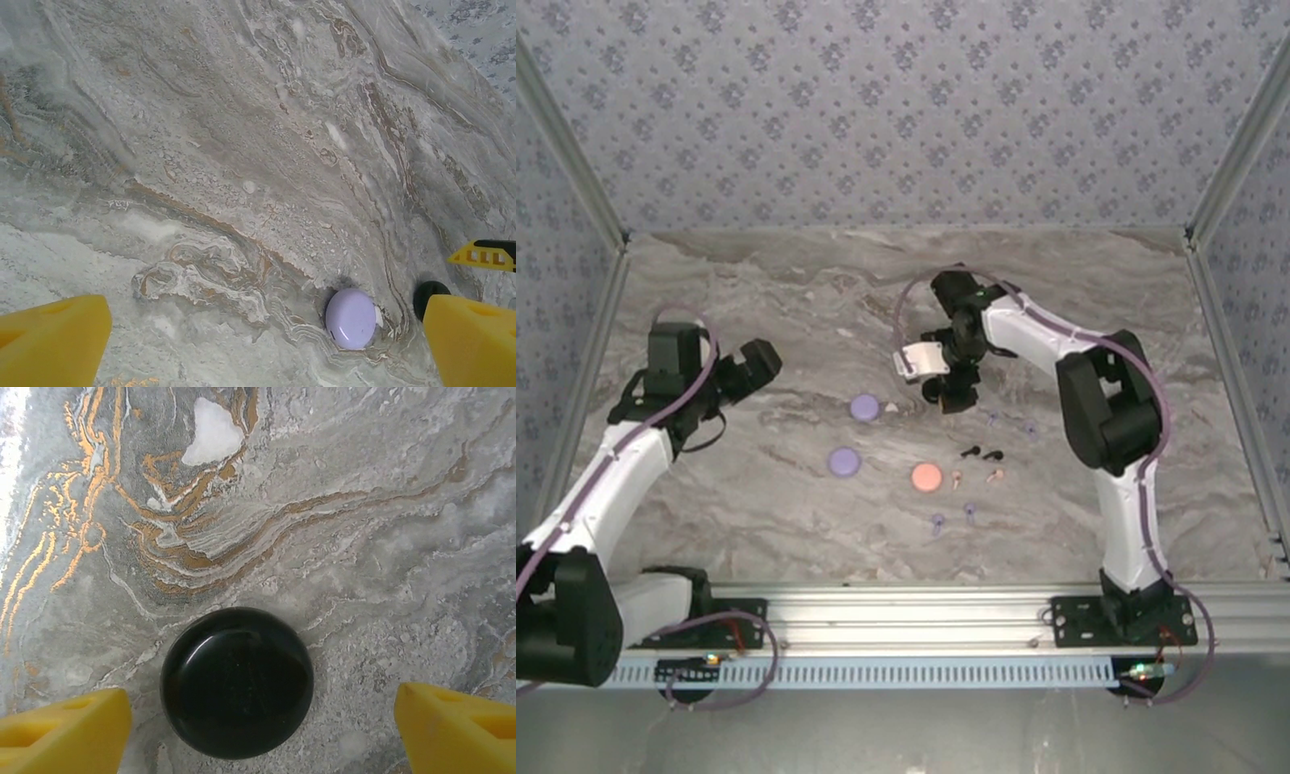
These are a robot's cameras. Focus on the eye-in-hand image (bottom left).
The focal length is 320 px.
<question>Width of the round black charging case @ (235,681) greater than 3 centimeters?</question>
<answer>Yes.</answer>
